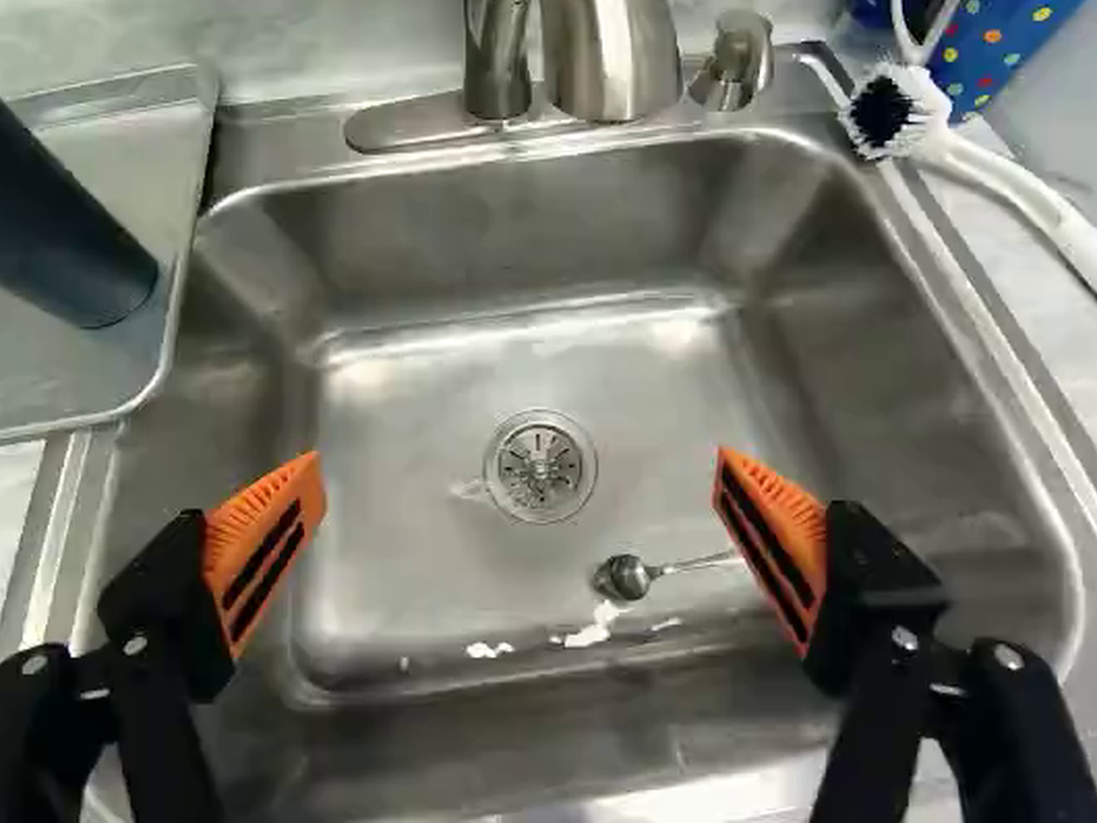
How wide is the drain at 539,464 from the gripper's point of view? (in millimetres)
111 millimetres
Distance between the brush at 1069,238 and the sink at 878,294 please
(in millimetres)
124 millimetres
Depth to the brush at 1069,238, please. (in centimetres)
34.0 centimetres
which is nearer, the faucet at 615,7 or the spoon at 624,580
The faucet
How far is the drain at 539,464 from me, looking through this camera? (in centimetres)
49.8 centimetres
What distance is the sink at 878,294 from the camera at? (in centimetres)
38.0 centimetres
